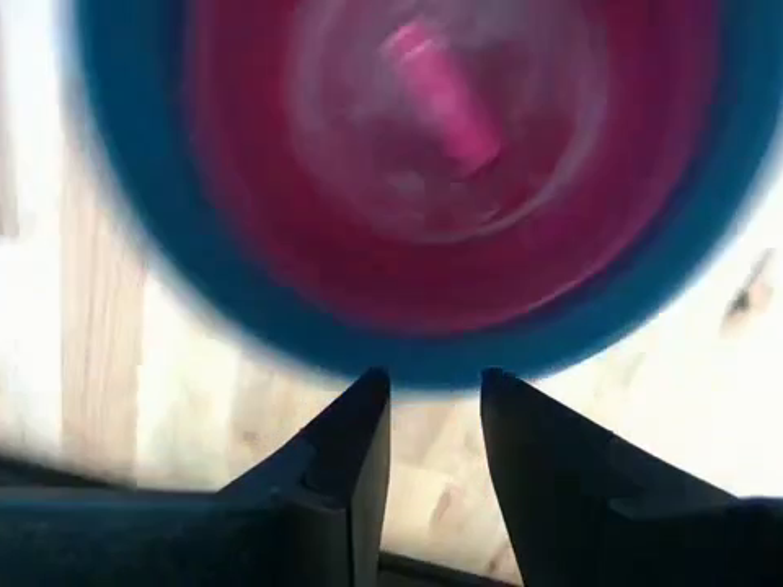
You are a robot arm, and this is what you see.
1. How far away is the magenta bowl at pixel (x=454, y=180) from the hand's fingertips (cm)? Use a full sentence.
The gap between the jaw tips and the magenta bowl at pixel (x=454, y=180) is about 13.8 centimeters.
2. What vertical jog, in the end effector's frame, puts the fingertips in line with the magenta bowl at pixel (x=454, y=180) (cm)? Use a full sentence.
The gripper's vertical error to the magenta bowl at pixel (x=454, y=180), expressed in its own frame, is 2.6 centimeters up.
